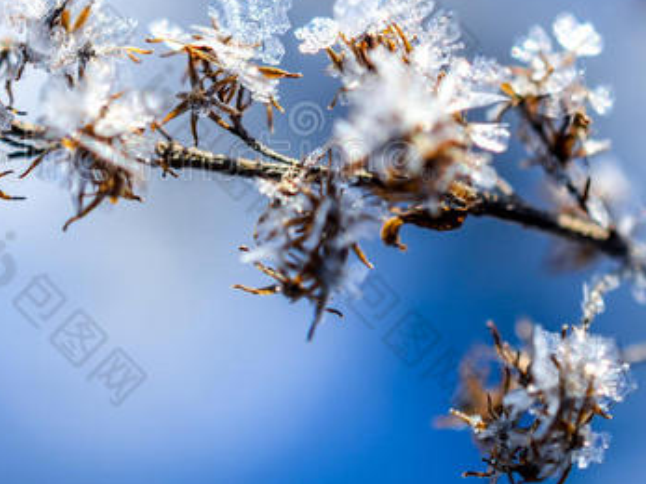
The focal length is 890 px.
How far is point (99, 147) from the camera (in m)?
0.048
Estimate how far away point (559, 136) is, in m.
0.052
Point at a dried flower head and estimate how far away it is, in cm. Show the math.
Location: (542, 406)
Opposite edges: (466, 475), (613, 343)
Size in the image = sqrt((613 - 466)^2 + (475 - 343)^2) = 198 px
True size: about 1.2 cm
Distance = focal length * true size / size in the image = 890 * 1.2 / 198 = 5.4 cm
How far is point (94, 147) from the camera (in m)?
0.048
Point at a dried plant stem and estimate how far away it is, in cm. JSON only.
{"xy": [540, 220], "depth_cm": 5.0}
